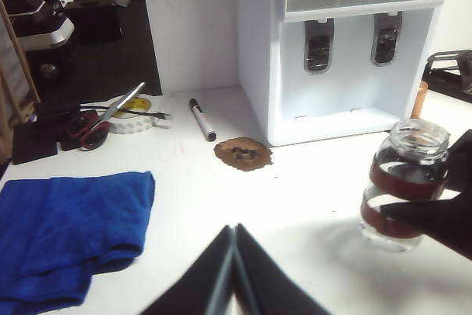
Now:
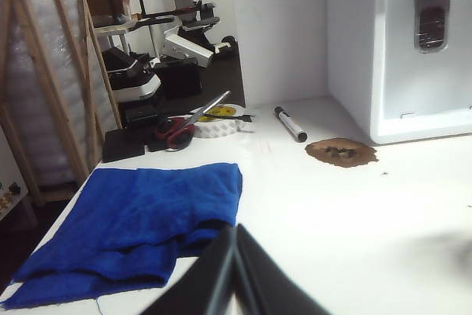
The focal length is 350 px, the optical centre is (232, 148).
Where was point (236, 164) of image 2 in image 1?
[148, 172]
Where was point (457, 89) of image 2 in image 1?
[341, 97]
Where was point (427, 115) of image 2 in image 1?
[316, 118]
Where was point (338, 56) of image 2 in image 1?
[246, 54]
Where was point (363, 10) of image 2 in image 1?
[262, 27]
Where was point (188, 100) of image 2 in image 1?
[107, 46]
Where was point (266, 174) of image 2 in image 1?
[177, 180]
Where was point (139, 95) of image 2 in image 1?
[50, 43]
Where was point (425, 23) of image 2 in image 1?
[314, 49]
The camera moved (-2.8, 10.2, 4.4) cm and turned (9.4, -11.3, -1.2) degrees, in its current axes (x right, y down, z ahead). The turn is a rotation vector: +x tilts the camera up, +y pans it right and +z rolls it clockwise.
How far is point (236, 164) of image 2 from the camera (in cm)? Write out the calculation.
In image 1: (148, 172)
Lens distortion: small
Without the rotation = (148, 172) rotated by (-9.4, 11.3, 1.2) degrees = (216, 229)
Parallax in y = 229 - 164 = 65 px
Pixels from centre = 229 - 148 = 81 px
Depth = (focal length * move down - pixels from centre * move ahead) / parallax = (350 * 10.2 - 81 * 4.4) / 65 = (3570 - 356.4) / 65 = 3213.6 / 65 = 49.4 cm
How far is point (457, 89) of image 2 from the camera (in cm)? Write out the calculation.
In image 1: (341, 97)
Lens distortion: small
Without the rotation = (341, 97) rotated by (-9.4, 11.3, 1.2) degrees = (422, 156)
Parallax in y = 156 - 89 = 67 px
Pixels from centre = 156 - 148 = 8 px
Depth = (focal length * move down - pixels from centre * move ahead) / parallax = (350 * 10.2 - 8 * 4.4) / 67 = (3570 - 35.2) / 67 = 3534.8 / 67 = 52.8 cm
